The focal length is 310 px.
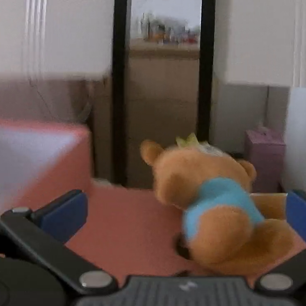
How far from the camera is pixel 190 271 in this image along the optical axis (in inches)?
11.05

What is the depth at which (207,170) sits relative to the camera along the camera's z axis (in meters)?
0.325

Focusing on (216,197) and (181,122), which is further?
(181,122)

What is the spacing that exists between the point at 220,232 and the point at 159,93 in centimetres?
74.6

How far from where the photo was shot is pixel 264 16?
0.410 m

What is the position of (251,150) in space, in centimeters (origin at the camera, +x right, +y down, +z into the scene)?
(36.7, -0.7, 110.5)

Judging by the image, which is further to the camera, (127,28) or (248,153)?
(248,153)

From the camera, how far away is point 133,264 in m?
0.292

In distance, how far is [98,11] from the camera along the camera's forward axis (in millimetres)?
446

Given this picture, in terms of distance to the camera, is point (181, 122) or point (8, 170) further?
point (181, 122)

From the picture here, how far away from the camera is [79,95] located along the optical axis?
3.611ft

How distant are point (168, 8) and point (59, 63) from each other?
2.937 feet

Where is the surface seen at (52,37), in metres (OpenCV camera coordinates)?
(-0.174, -0.188, 0.468)

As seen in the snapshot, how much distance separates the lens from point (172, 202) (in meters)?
0.286

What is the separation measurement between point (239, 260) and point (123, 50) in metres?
0.351

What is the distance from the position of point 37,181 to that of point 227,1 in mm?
364

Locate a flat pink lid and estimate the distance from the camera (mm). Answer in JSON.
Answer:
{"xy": [133, 239], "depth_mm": 332}

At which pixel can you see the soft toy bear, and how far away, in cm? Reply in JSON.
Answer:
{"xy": [220, 210], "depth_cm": 23.9}

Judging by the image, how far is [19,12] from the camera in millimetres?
462
